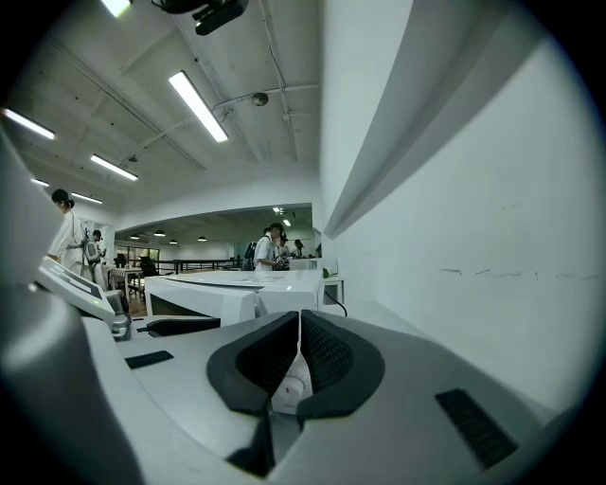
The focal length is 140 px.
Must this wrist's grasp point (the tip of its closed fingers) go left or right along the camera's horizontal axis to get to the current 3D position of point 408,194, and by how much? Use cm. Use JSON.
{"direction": "right", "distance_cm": 42.5}

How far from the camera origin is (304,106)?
60.81 inches

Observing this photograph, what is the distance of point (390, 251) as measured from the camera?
645mm

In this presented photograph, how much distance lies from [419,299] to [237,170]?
3640 mm

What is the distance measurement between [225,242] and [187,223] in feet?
5.114

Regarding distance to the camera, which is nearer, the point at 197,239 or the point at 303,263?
the point at 303,263

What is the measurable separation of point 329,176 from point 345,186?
630 millimetres

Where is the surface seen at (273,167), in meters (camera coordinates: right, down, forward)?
(-0.603, -1.563, 2.866)

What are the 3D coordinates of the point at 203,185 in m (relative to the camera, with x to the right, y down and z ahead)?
(-2.386, -1.328, 2.972)

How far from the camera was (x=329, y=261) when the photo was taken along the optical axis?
2039mm

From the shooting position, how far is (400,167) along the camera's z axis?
1.610 feet

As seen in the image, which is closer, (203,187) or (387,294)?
(387,294)

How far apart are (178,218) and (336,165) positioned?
395.2 cm

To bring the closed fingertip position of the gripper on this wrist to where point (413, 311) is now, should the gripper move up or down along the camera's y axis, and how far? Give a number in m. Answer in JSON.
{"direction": "down", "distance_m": 0.229}

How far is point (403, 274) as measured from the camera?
20.80 inches

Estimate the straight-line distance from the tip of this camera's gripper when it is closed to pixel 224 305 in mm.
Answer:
110

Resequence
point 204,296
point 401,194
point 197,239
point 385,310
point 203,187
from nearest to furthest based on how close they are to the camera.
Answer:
point 204,296, point 401,194, point 385,310, point 203,187, point 197,239

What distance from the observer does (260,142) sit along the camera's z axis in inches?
93.60

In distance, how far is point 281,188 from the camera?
2798 millimetres

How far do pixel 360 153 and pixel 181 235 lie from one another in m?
5.872

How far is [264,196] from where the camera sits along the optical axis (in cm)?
281.0

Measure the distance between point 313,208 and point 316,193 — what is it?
0.317 metres

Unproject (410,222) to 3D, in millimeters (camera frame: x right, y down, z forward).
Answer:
(424, -68, 476)

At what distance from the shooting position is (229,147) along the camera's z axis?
247.7 cm

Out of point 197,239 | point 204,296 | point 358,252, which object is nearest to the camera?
point 204,296

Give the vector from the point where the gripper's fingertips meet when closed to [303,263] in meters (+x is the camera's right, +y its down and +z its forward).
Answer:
(0.045, 0.351, 2.272)

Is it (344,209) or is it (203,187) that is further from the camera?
(203,187)
